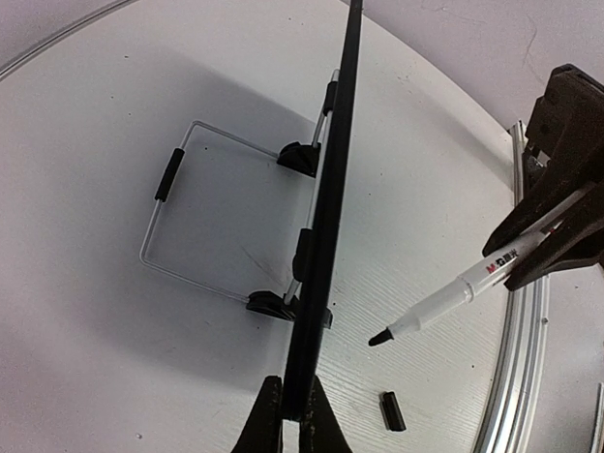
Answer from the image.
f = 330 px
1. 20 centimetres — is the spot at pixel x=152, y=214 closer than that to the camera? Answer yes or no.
no
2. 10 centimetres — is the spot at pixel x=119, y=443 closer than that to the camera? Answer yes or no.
no
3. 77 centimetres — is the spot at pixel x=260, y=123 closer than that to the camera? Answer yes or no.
yes
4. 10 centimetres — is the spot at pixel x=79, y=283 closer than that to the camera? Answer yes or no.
no
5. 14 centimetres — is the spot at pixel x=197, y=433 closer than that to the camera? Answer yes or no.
no
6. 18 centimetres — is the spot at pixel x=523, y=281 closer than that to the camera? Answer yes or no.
yes
